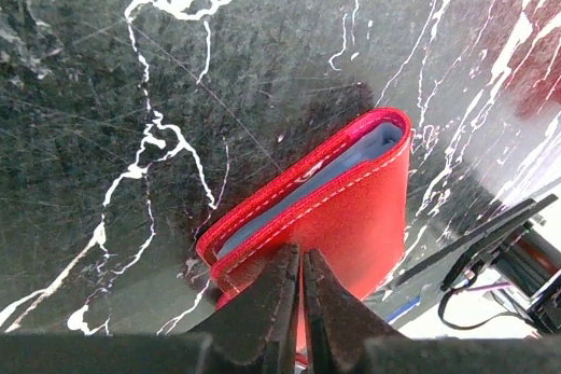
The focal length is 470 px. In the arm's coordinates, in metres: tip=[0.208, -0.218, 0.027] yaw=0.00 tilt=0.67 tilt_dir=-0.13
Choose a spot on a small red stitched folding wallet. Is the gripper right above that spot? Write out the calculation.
Small red stitched folding wallet: pixel (328, 208)
Where the gripper would land: (271, 221)
Offset right in the image ≈ 0.011 m
Offset up in the image ≈ 0.016 m
Image right, in the arm's axes = (cos(yaw), sin(yaw)) = (cos(0.00), sin(0.00)) = (1.000, 0.000)
Image up, in the arm's axes = (-sin(yaw), cos(yaw)) = (0.000, 1.000)
Move = offset right × image right + offset up × image up = 0.011 × (1.000, 0.000) + 0.016 × (0.000, 1.000) = (0.011, 0.016) m
Goal = tip + move = (0.208, -0.218) + (0.011, 0.016) = (0.219, -0.202) m
Length of the move = √(0.011² + 0.016²) = 0.019 m
Lined up (within 0.02 m)? 0.019 < 0.02, so yes
